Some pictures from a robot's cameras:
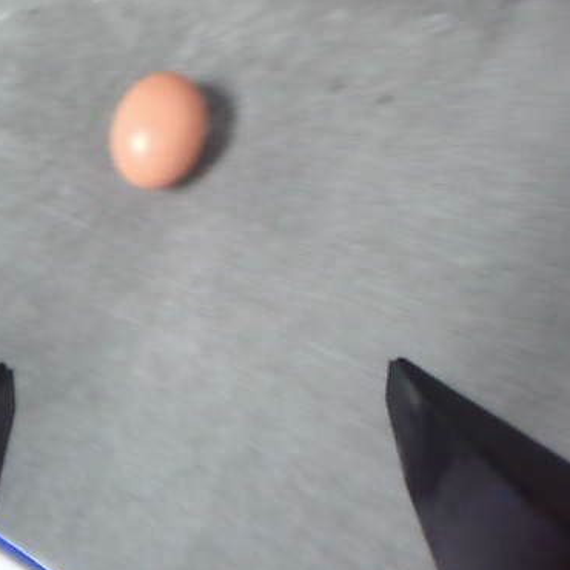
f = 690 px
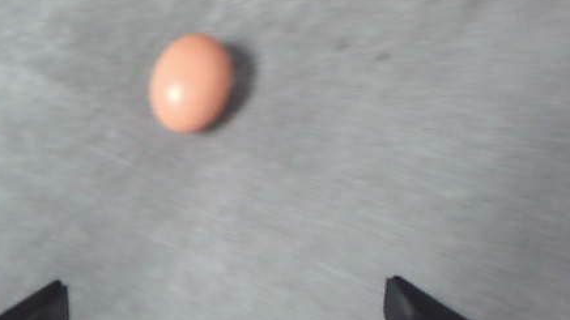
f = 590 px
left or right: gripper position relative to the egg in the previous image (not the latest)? right
